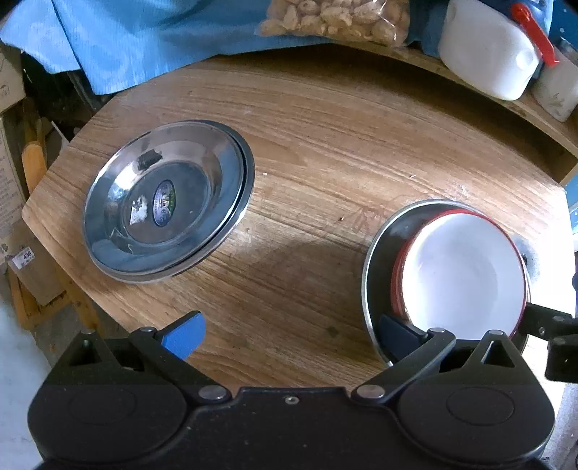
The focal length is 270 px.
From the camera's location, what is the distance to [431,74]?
31.3 centimetres

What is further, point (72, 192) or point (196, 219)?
point (72, 192)

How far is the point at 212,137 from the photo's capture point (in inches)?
8.87

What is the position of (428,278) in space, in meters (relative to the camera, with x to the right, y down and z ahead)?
(0.080, 0.017, 0.143)

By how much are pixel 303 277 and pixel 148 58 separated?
44.2cm

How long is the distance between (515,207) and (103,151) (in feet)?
1.628

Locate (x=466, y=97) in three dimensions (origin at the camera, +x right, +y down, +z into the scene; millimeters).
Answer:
(259, -226, 291)

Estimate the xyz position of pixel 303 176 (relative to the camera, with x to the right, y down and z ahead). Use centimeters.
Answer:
(1.1, -6.5, 23.5)

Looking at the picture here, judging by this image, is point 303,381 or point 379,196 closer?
point 303,381

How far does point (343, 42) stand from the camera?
24.2 cm

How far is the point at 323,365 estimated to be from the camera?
17.2cm

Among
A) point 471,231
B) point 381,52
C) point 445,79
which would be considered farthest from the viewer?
point 445,79

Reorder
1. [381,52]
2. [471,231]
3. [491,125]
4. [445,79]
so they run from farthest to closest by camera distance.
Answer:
[445,79] → [491,125] → [381,52] → [471,231]

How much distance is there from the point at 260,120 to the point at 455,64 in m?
0.224

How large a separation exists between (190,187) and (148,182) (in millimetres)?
50

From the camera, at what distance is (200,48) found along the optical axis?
325 mm

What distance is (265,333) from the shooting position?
183mm

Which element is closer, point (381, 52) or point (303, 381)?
point (303, 381)

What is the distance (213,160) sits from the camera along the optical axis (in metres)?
0.225

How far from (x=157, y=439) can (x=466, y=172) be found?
31.0cm

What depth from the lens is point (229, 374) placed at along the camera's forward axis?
17.2 centimetres

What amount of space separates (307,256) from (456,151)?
0.209m

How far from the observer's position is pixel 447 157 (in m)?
0.241
